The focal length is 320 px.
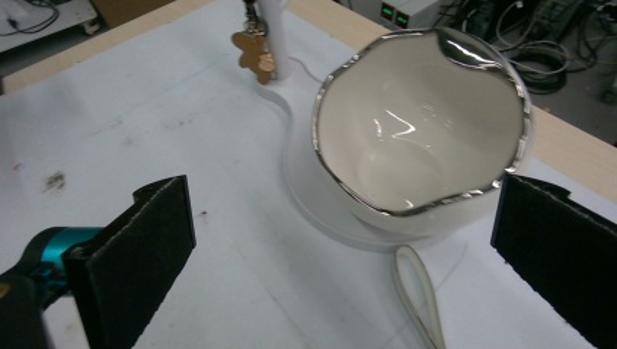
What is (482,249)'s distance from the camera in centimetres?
23.1

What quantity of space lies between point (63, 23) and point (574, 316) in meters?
2.035

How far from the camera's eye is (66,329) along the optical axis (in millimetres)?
222

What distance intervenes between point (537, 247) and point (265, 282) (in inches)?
7.33

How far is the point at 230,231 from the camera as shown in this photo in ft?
0.835

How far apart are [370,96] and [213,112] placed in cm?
17.3

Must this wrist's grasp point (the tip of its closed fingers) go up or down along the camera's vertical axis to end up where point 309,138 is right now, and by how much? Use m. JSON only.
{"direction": "up", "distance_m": 0.038}

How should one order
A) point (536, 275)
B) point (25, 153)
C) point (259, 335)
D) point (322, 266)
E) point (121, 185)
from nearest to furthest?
point (536, 275)
point (259, 335)
point (322, 266)
point (121, 185)
point (25, 153)

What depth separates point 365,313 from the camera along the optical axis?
0.699 ft

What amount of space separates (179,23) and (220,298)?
1.262 ft

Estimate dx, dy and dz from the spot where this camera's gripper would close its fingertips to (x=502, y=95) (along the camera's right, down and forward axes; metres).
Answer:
(0.100, -0.051, 0.064)

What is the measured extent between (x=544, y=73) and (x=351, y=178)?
1.325 meters

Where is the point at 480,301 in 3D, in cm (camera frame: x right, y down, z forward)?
(11.6, 8.6, 21.2)

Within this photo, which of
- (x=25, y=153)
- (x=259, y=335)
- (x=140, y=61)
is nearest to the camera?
(x=259, y=335)

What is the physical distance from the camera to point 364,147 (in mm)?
265

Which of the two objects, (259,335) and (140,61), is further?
(140,61)

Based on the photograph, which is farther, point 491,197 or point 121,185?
point 121,185

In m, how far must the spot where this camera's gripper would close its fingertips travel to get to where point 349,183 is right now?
0.131

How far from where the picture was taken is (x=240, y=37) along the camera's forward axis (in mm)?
291

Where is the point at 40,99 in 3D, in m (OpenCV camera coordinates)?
(-0.314, -0.087, 0.368)

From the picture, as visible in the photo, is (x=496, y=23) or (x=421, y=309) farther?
(x=496, y=23)

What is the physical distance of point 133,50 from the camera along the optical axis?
410 mm

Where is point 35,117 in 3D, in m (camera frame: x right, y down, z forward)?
(-0.305, -0.064, 0.351)

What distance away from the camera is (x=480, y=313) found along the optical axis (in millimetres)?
208

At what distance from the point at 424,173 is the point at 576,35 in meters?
1.592

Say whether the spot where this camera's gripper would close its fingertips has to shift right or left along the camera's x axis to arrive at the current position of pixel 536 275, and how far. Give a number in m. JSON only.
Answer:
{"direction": "right", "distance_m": 0.048}

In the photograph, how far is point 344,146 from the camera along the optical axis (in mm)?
250
